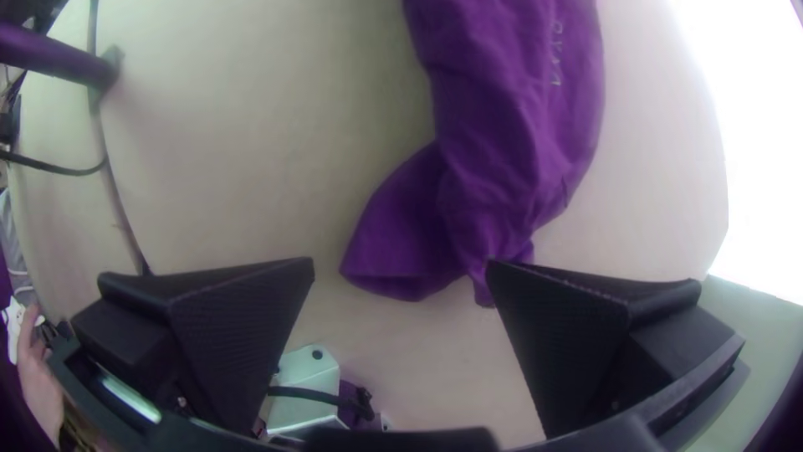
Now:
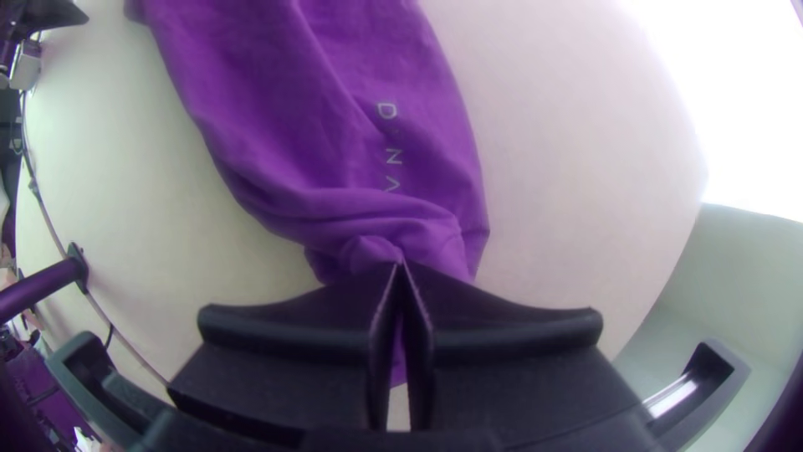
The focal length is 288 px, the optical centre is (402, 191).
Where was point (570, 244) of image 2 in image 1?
[644, 220]
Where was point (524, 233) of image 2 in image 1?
[620, 188]
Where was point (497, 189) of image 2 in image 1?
[610, 137]
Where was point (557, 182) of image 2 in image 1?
[644, 158]
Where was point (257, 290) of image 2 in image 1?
[371, 140]
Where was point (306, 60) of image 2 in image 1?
out of view
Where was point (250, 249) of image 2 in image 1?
[389, 89]
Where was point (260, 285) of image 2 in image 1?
[380, 134]
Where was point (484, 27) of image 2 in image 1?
[612, 21]
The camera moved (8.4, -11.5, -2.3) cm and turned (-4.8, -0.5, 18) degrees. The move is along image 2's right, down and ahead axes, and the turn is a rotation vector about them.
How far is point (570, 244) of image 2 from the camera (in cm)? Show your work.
Same point in image 1: (644, 220)
Lens distortion: too large to triangulate
Estimated depth ≈ 23.2 cm
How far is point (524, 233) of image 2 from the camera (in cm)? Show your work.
Same point in image 1: (620, 188)
Lens distortion: too large to triangulate
Estimated depth ≈ 22.2 cm
